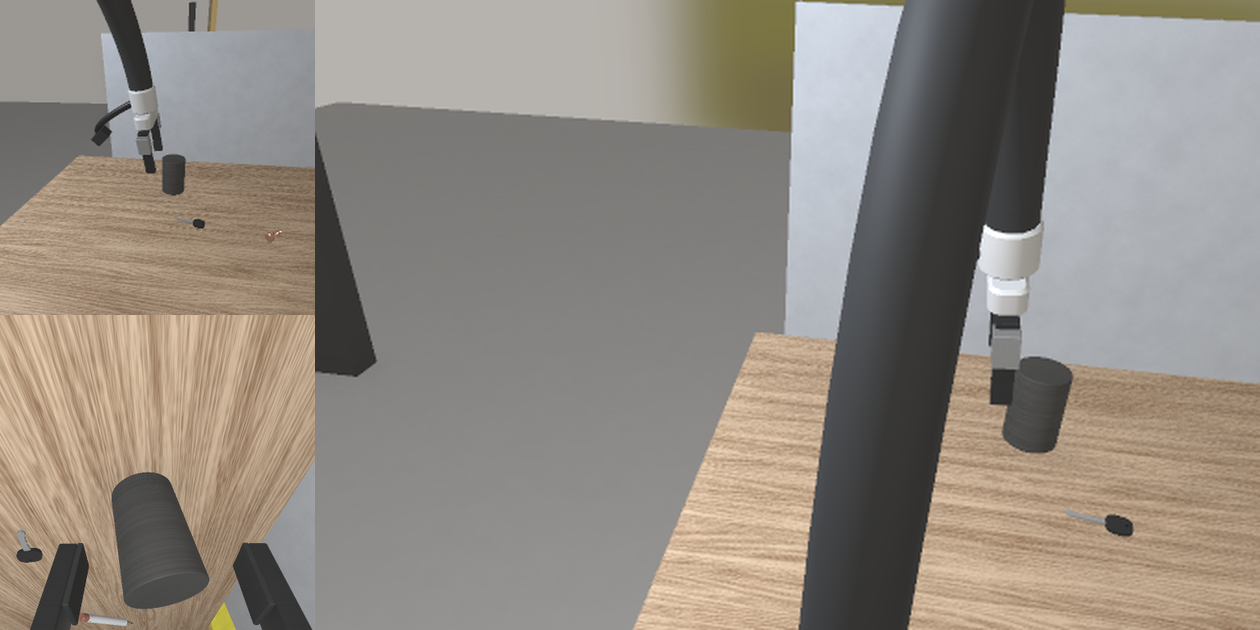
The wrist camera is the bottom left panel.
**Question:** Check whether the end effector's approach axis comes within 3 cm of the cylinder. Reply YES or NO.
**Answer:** YES

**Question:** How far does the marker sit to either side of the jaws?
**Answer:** Taken left-right from the claw, the marker is located 7.7 cm left.

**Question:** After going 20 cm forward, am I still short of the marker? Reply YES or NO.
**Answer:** NO

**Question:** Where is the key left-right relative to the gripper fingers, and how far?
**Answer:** The side-to-side move that centers the gripper on the key is 12.2 cm left.

